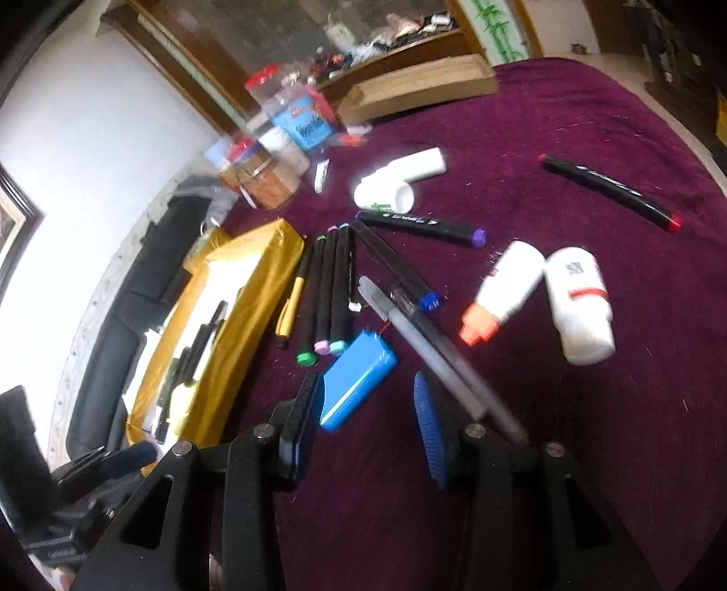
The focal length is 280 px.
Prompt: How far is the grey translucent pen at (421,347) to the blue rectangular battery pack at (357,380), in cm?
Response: 4.6

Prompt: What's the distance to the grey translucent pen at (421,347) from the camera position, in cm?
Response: 17.4

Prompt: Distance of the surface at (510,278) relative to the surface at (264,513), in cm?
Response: 16.2

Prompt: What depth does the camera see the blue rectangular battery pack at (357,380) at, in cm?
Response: 17.7

